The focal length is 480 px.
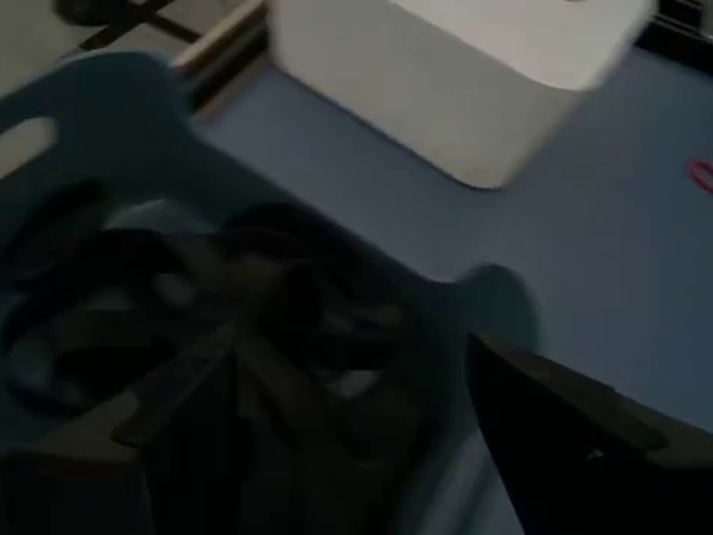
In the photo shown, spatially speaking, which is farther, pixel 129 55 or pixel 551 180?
pixel 551 180

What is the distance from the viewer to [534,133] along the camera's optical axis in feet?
0.832

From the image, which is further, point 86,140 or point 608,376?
point 608,376

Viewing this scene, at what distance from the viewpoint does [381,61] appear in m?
0.267

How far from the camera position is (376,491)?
7.15 inches

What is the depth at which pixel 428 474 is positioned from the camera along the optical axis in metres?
0.197

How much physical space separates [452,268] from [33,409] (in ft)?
0.664

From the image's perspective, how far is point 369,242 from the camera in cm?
19.5

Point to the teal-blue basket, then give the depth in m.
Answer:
(61,253), 0.194 m

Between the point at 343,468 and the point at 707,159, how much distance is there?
346 mm

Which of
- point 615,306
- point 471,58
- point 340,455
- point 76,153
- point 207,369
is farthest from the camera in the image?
point 615,306

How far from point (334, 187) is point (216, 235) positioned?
3.94 inches

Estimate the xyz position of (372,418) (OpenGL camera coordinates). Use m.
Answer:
(0.006, -0.059, -0.188)

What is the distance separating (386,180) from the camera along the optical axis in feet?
0.937

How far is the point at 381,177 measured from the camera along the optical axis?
28.6 centimetres

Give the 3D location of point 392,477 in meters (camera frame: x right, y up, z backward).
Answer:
(0.014, -0.082, -0.188)

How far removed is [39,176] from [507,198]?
24.6 centimetres

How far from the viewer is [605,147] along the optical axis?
1.122 ft
